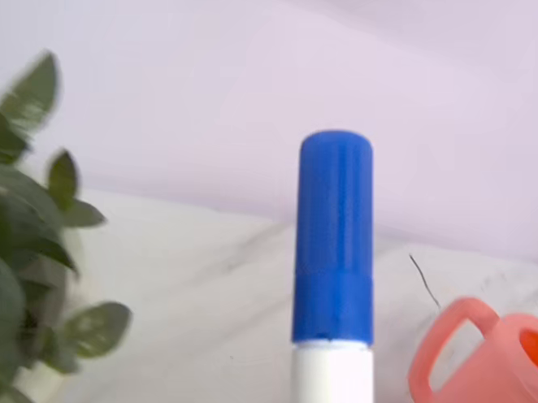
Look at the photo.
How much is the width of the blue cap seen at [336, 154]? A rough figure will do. approx. 12 millimeters
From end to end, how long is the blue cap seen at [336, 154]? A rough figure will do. approx. 33 millimeters
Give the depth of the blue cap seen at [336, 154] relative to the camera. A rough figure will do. approx. 93 millimeters
